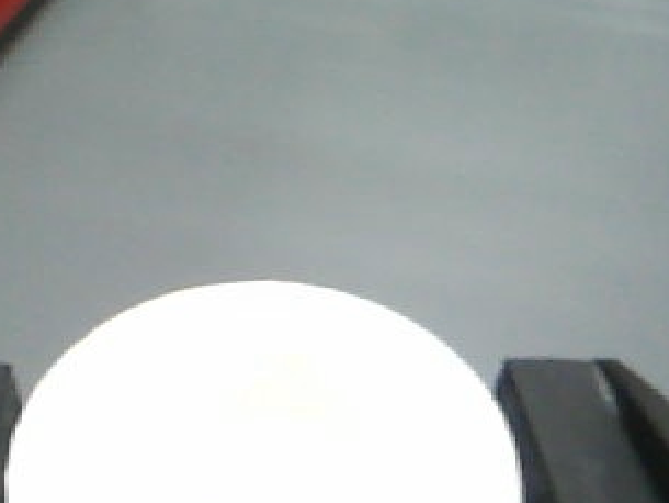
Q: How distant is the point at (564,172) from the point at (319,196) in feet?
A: Just about 1.6 feet.
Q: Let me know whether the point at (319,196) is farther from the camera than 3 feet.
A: Yes
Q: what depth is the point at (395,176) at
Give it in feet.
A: It's 6.6 feet away.
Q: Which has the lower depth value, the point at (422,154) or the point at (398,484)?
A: The point at (398,484) is the nearer one.
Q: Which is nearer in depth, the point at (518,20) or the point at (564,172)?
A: The point at (564,172) is closest.
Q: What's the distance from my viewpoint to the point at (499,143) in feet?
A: Roughly 6.9 feet from the viewpoint.
